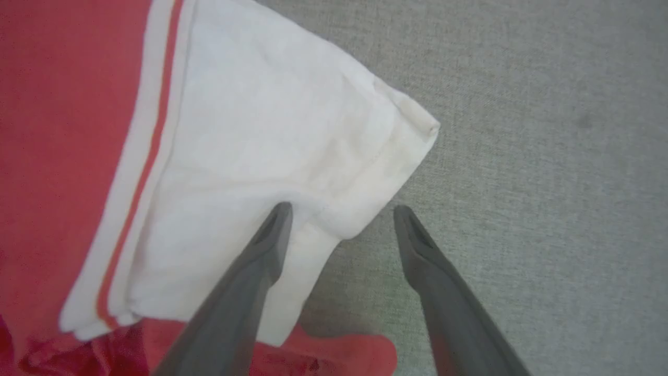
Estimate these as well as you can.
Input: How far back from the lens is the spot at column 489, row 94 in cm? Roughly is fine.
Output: 12 cm.
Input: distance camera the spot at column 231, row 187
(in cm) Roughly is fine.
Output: 11 cm.
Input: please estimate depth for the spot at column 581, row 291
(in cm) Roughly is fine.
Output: 12 cm.
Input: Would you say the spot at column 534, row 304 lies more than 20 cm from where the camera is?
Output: No.
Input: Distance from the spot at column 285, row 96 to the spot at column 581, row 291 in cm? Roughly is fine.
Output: 17 cm.
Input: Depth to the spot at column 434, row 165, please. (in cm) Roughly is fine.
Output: 11 cm.
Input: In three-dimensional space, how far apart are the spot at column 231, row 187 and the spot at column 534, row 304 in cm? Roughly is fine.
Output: 15 cm.
